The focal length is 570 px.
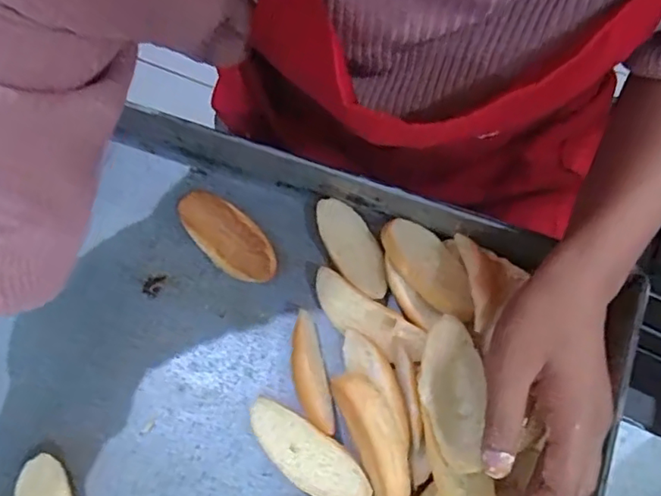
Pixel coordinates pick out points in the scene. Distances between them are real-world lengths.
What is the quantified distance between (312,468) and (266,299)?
130 millimetres

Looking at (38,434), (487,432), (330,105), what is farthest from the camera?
(38,434)

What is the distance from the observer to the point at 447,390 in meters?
0.36

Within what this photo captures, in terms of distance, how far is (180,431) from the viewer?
1.360 feet

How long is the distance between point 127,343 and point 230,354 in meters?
0.08

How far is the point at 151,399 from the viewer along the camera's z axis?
1.394 feet

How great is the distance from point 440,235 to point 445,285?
4.4 centimetres

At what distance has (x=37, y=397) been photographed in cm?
43.1

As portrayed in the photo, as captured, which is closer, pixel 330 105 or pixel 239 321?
pixel 330 105

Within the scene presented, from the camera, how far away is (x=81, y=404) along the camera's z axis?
42.5 cm

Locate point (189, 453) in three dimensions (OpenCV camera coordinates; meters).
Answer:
(-0.100, 0.146, 0.408)

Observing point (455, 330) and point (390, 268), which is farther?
point (390, 268)

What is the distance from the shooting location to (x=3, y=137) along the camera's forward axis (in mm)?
271

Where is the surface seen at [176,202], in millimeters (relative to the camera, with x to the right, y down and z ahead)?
(-128, -38, 480)

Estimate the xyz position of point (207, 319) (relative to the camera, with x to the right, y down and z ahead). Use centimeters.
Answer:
(-9.5, 5.5, 44.5)

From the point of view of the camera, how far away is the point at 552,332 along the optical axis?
30.1 centimetres

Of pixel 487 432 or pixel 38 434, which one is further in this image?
pixel 38 434

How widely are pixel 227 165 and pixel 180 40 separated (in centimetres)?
16.1

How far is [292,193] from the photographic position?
1.528ft

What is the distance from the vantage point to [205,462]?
1.331ft

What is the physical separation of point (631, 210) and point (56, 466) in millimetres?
402

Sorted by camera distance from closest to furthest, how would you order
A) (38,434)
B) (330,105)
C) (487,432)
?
(487,432), (330,105), (38,434)

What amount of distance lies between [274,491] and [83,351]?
0.588 ft
